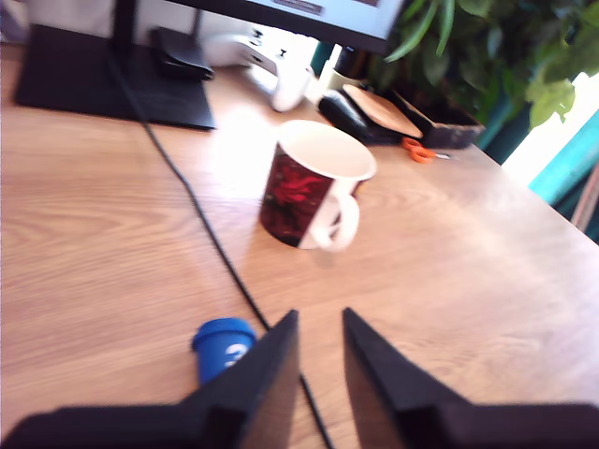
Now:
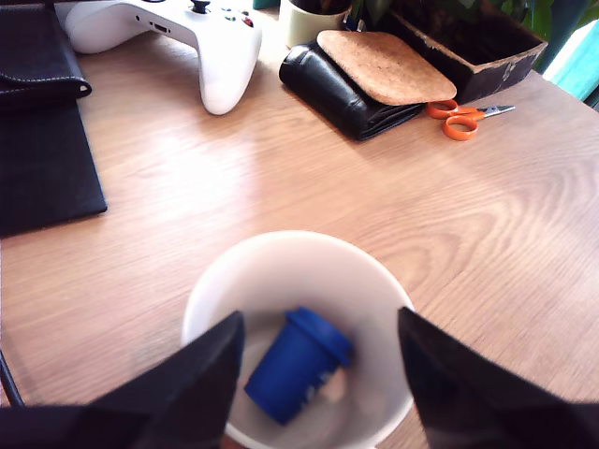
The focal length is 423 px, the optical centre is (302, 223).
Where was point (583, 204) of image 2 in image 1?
[487, 209]
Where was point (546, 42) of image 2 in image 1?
[482, 126]
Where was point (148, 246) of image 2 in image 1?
[235, 150]
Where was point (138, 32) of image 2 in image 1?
[238, 61]
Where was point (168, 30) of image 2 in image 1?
[261, 61]
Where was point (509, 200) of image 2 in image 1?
[440, 193]
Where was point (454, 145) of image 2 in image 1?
[415, 164]
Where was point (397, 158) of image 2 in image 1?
[378, 158]
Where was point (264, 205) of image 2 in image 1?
hidden
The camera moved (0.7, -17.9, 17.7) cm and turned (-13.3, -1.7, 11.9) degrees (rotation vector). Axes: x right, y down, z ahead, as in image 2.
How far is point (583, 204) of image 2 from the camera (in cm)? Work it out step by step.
In image 1: (487, 209)
Lens distortion: small
Corrected for the turn = (487, 209) rotated by (13.3, 1.7, -11.9) degrees = (493, 66)
Parallax in y = 66 - 204 = -138 px
Pixels from centre = 66 - 223 = -157 px
Depth = (focal length * move down - pixels from centre * move ahead) / parallax = (423 * (-17.9) - (-157) * 17.7) / (-138) = (-7571.7 - (-2778.9)) / (-138) = -4792.8 / (-138) = 34.7 cm
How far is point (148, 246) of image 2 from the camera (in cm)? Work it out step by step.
In image 1: (235, 150)
Lens distortion: small
Corrected for the turn = (235, 150) rotated by (13.3, 1.7, -11.9) degrees = (219, 60)
Parallax in y = 60 - 246 = -186 px
Pixels from centre = 60 - 223 = -163 px
Depth = (focal length * move down - pixels from centre * move ahead) / parallax = (423 * (-17.9) - (-163) * 17.7) / (-186) = (-7571.7 - (-2885.1)) / (-186) = -4686.6 / (-186) = 25.2 cm
